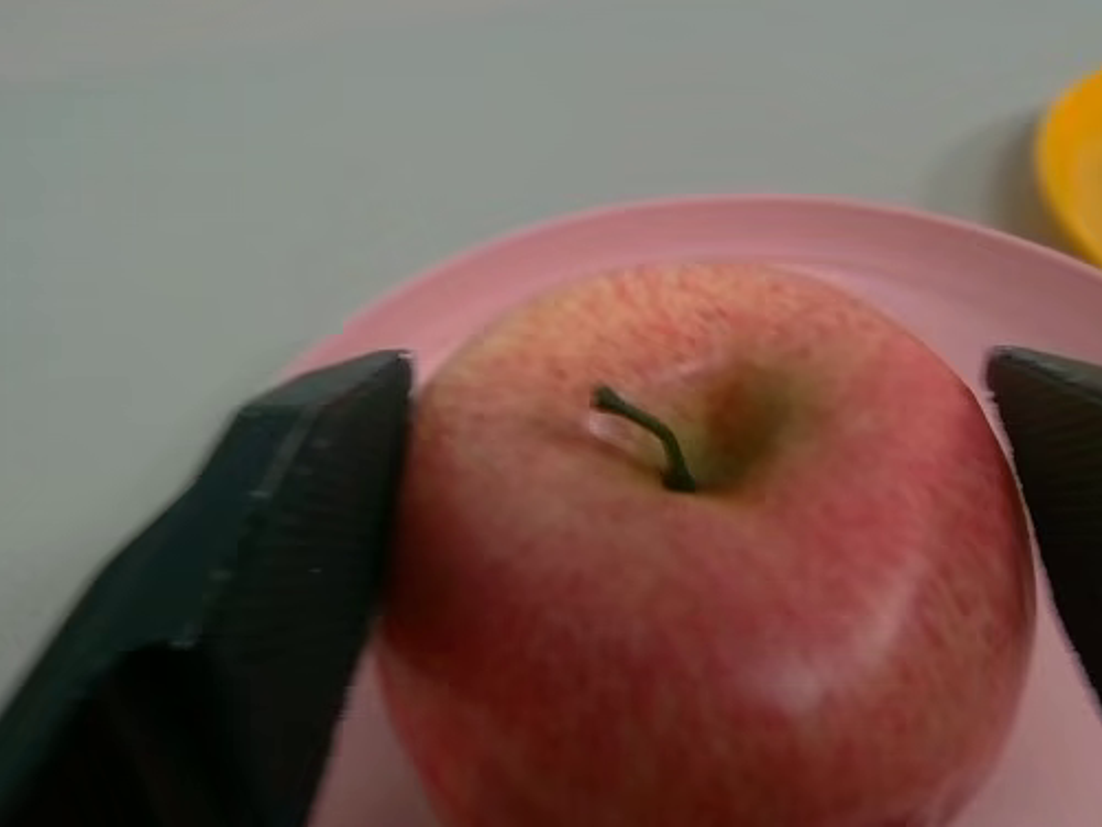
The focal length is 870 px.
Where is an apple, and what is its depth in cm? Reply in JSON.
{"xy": [709, 583], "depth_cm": 7.2}
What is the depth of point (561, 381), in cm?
9.4
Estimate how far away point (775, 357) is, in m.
0.099
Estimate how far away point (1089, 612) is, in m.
0.080
